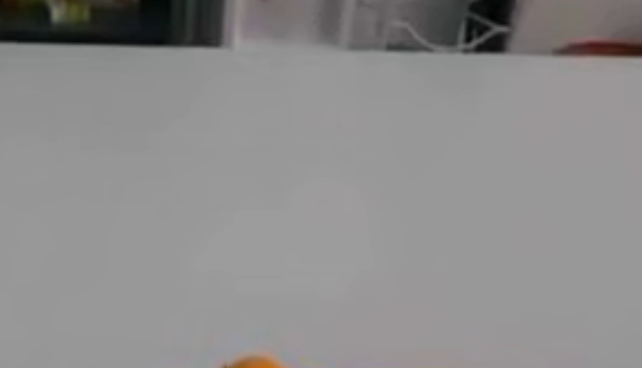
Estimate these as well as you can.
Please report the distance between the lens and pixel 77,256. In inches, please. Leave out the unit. 14.4
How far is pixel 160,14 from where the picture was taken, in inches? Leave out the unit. 68.0
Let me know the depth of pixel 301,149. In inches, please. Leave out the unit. 19.8
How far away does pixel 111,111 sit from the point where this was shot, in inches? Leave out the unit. 20.0
